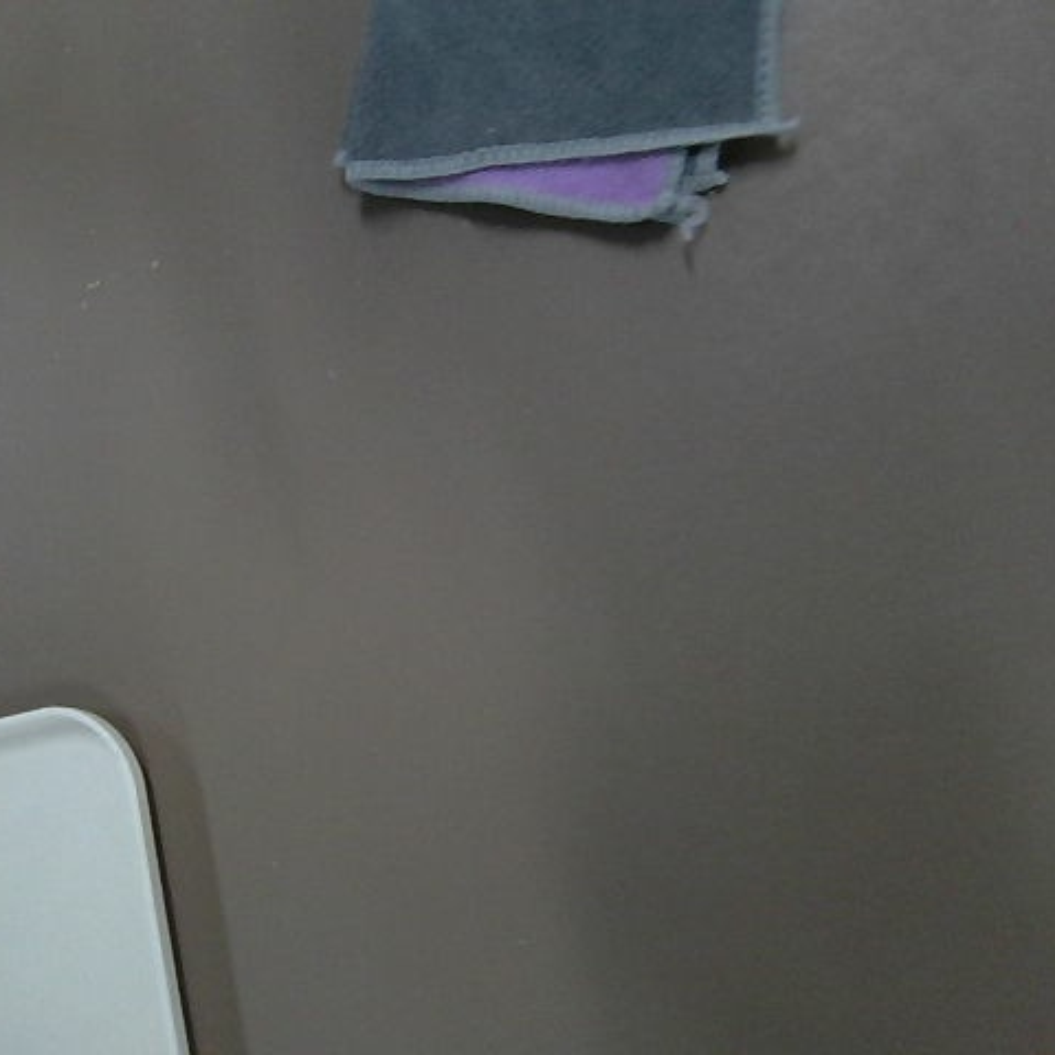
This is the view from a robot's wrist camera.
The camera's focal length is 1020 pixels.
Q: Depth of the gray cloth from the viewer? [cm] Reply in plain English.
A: Roughly 31.7 centimeters from the viewpoint.
